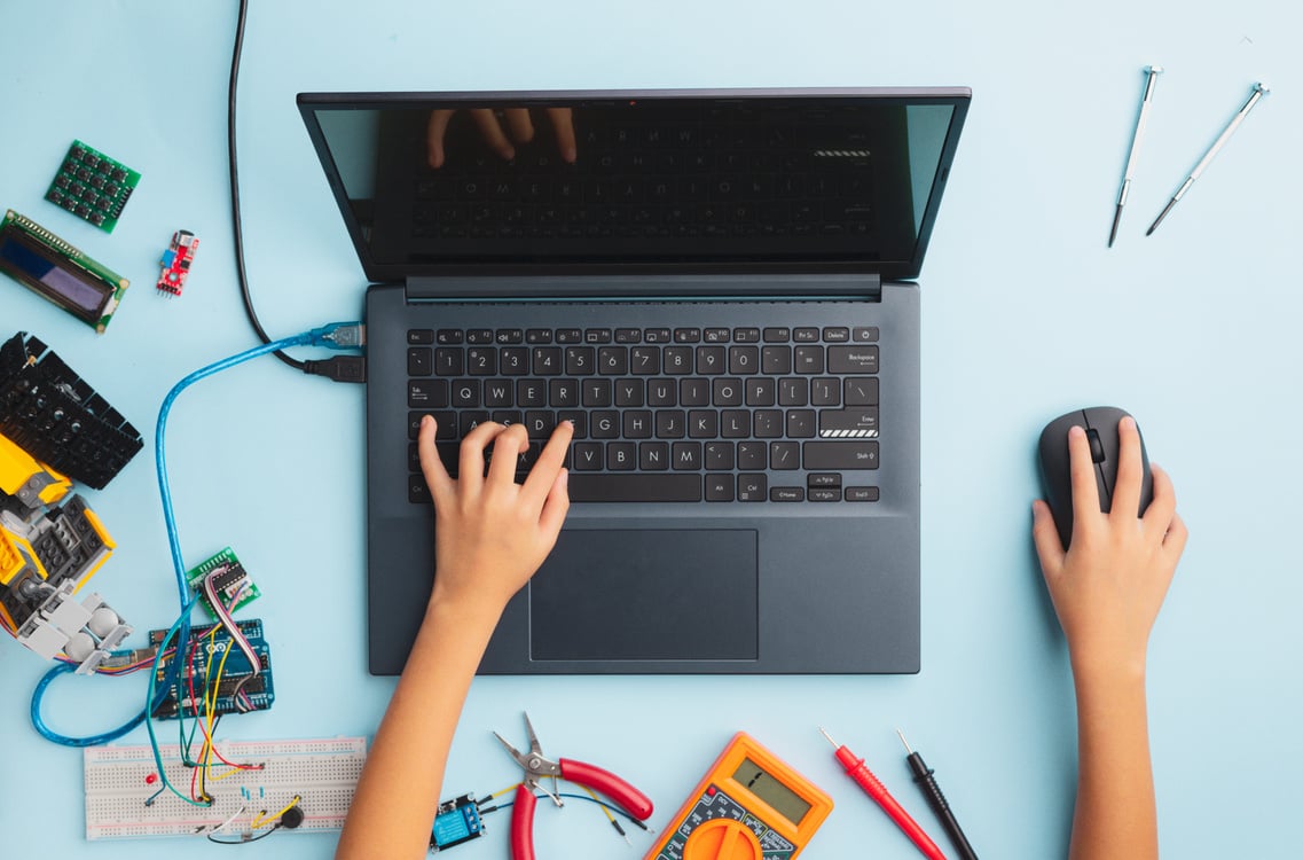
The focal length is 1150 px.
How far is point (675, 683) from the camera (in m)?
0.694
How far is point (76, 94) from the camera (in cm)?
70.1
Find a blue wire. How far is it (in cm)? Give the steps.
Pixel: (177, 554)
Edge pixels: (83, 745), (269, 343)
Size in pixels = √((269 − 83)² + (745 − 343)²) = 443 px
True size ≈ 26.4 cm
Distance = focal length × true size / size in pixels = 1150 × 26.4 / 443 = 68.5 cm
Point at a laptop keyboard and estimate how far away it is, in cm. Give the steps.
Pixel: (665, 408)
Edge pixels: (410, 389), (876, 423)
Size in pixels = √((876 − 410)² + (423 − 389)²) = 467 px
True size ≈ 27.1 cm
Distance = focal length × true size / size in pixels = 1150 × 27.1 / 467 = 66.7 cm
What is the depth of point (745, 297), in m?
0.676
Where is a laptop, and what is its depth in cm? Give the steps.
Pixel: (653, 360)
Edge pixels: (445, 94), (897, 667)
Size in pixels = √((897 − 445)² + (667 − 94)²) = 730 px
True size ≈ 42.3 cm
Distance = focal length × true size / size in pixels = 1150 × 42.3 / 730 = 66.6 cm
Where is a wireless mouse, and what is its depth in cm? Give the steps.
Pixel: (1099, 454)
Edge pixels: (1064, 547), (1109, 407)
Size in pixels = √((1109 − 1064)² + (547 − 407)²) = 147 px
True size ≈ 8.6 cm
Distance = focal length × true size / size in pixels = 1150 × 8.6 / 147 = 67.3 cm
